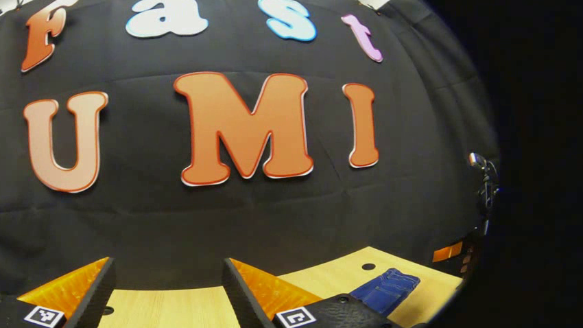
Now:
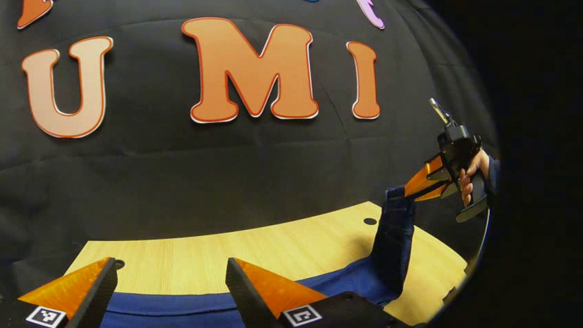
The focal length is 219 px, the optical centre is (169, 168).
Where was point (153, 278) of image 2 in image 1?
[141, 327]
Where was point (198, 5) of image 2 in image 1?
[192, 57]
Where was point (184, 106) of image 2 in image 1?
[176, 168]
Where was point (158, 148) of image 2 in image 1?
[150, 207]
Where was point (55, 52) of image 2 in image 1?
[55, 103]
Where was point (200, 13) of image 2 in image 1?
[193, 66]
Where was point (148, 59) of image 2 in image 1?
[142, 118]
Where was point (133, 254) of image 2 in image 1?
[123, 303]
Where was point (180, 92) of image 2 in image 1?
[172, 152]
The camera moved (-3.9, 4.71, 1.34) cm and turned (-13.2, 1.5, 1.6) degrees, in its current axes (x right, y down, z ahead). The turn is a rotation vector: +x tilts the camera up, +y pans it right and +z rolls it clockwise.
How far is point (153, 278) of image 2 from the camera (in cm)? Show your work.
Same point in image 1: (141, 327)
Lens distortion: too large to triangulate
Depth ≈ 53.7 cm
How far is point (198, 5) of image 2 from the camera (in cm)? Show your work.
Same point in image 1: (192, 57)
Lens distortion: too large to triangulate
Depth ≈ 43.7 cm
